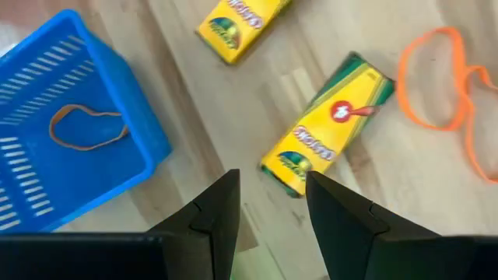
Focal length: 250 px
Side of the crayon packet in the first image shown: right.
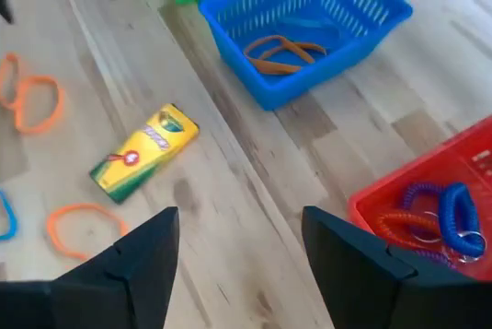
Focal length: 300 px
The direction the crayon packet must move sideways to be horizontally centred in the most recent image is right.
